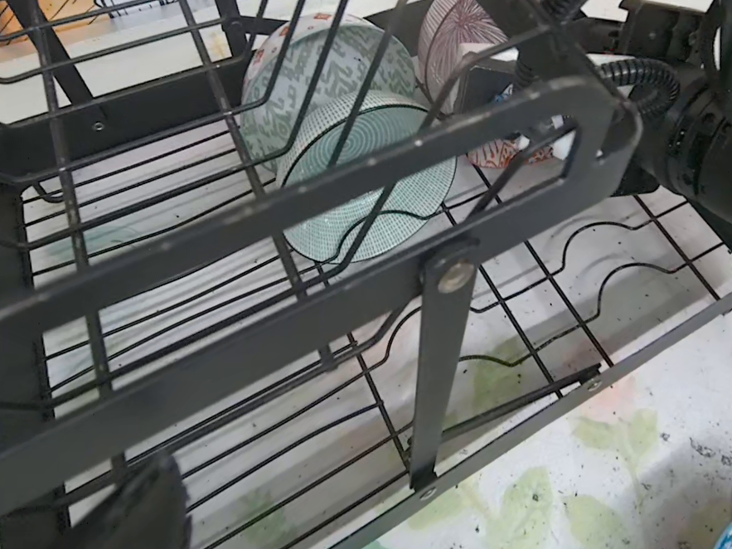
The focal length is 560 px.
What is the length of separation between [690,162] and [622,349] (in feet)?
0.49

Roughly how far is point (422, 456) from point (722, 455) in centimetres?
21.2

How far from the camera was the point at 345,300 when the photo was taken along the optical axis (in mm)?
103

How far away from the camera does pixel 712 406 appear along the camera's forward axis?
1.080 feet

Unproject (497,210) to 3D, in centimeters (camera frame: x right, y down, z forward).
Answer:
(2.6, -1.2, 10.7)

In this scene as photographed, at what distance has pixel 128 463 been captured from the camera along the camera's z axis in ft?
1.12

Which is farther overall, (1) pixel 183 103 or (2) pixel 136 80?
(2) pixel 136 80

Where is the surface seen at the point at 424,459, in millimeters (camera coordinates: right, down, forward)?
(25, 64, 228)

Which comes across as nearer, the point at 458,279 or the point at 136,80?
the point at 458,279

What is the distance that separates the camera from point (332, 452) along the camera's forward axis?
0.34 m

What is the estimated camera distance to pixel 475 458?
0.32 meters

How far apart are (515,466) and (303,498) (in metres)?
0.12

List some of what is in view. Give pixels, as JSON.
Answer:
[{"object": "dish rack", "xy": [239, 284]}]

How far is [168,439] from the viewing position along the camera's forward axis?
1.125ft

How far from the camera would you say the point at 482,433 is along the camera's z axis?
335mm

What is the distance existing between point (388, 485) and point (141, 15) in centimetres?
44.1

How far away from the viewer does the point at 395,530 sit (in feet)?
1.05
